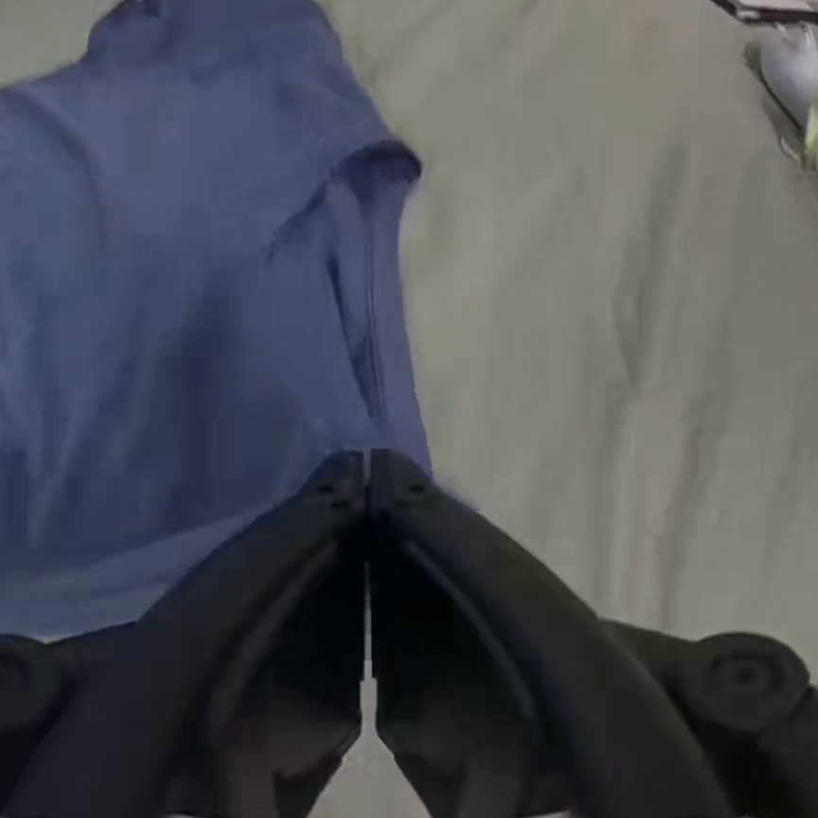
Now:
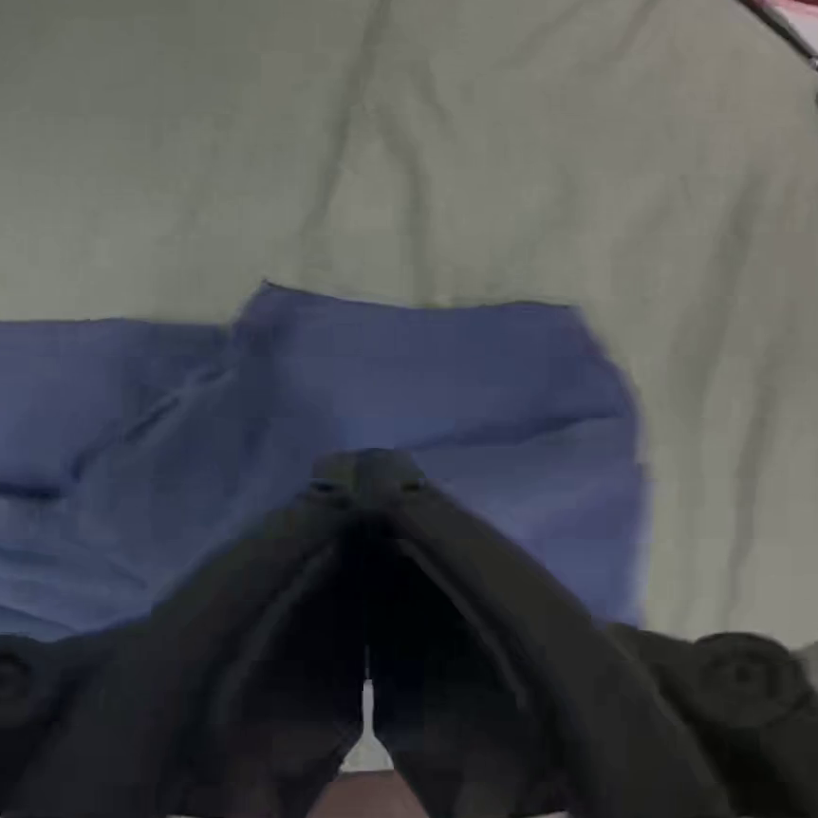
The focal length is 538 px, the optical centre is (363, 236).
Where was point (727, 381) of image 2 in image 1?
[652, 418]
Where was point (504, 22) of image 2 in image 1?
[379, 21]
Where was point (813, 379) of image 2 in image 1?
[763, 395]
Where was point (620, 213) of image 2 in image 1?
[510, 229]
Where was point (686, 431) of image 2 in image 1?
[601, 489]
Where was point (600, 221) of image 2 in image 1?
[485, 242]
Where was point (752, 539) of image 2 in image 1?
[692, 605]
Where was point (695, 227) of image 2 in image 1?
[604, 230]
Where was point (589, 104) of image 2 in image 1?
[474, 101]
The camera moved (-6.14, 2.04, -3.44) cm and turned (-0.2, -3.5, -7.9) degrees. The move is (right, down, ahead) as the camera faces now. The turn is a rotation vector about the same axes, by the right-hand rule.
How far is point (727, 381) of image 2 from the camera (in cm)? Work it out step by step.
In image 1: (652, 418)
Lens distortion: too large to triangulate
Depth by eye ≈ 22.7 cm
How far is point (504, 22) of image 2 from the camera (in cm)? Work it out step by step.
In image 1: (379, 21)
Lens distortion: too large to triangulate
Depth by eye ≈ 43.3 cm
